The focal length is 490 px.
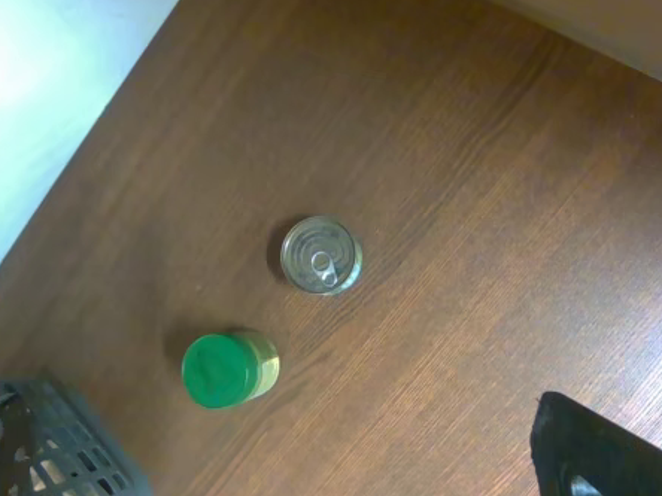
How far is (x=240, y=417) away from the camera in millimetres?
498

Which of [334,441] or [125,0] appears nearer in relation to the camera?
[334,441]

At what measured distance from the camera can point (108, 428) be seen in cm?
53.4

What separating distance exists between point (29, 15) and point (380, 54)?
0.361 meters

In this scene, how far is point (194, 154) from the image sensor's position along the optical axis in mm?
551

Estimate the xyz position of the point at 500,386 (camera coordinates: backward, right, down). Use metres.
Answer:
(-0.443, 0.148, 0.123)

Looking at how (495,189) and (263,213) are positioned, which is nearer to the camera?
(495,189)

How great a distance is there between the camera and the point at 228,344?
0.420m

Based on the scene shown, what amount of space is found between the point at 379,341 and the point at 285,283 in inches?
4.41

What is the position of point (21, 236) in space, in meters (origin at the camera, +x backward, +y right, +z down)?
(-0.602, -0.409, -0.016)

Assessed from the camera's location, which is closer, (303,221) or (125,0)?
(303,221)

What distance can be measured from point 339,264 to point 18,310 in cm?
43.4

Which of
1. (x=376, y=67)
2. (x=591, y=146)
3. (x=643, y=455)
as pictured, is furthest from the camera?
(x=376, y=67)

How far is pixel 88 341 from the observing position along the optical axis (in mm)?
555

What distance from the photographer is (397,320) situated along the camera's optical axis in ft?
1.547

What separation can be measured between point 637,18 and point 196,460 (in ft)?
1.879

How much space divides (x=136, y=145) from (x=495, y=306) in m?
0.443

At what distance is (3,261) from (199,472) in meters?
0.383

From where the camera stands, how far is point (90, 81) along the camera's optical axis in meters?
0.556

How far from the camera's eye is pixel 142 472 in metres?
0.516

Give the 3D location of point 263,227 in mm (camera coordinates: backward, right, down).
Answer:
(-519, -74, -23)

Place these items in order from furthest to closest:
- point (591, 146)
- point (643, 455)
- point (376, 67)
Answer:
point (376, 67) → point (591, 146) → point (643, 455)

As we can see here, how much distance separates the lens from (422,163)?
485 millimetres
